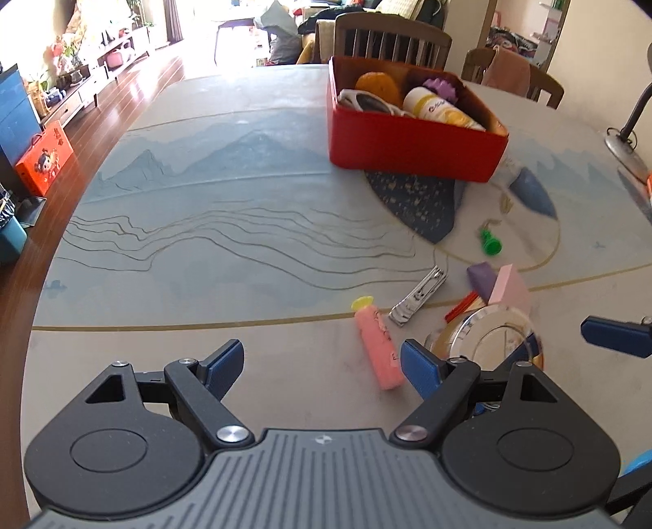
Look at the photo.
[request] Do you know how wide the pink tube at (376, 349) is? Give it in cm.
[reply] Roughly 1.7 centimetres.
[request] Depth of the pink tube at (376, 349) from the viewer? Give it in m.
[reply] 0.171 metres or so.
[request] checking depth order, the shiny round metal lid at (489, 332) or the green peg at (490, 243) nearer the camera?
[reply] Pretty sure it's the shiny round metal lid.
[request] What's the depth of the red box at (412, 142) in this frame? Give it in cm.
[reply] That's 25.3 centimetres.
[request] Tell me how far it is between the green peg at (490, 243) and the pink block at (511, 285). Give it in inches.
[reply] roughly 1.9 inches
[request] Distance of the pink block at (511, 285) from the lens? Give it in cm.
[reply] Maybe 19.1 centimetres.
